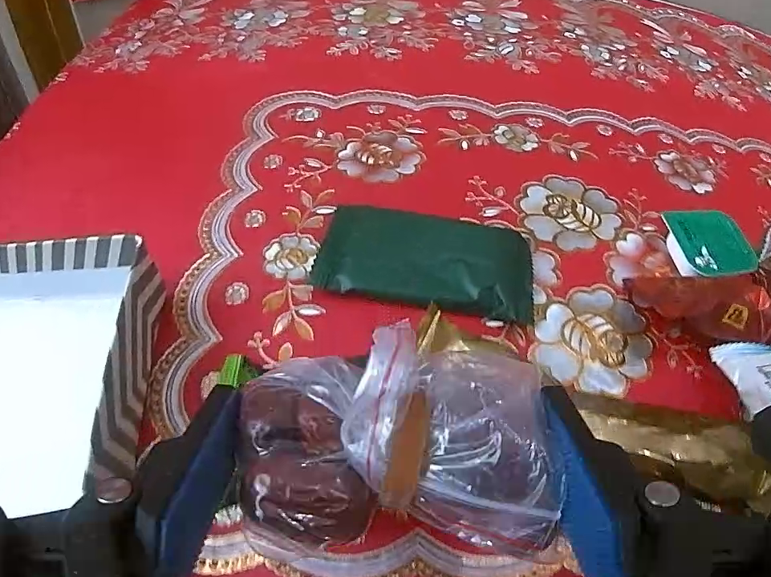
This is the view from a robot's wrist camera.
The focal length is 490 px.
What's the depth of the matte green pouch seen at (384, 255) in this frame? 22 centimetres.
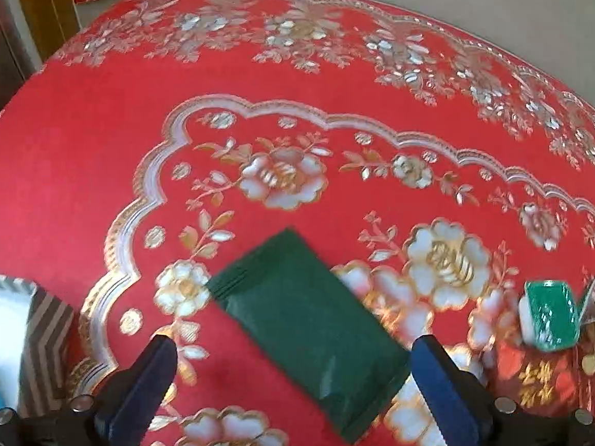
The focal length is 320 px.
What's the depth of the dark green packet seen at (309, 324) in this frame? 13 centimetres.
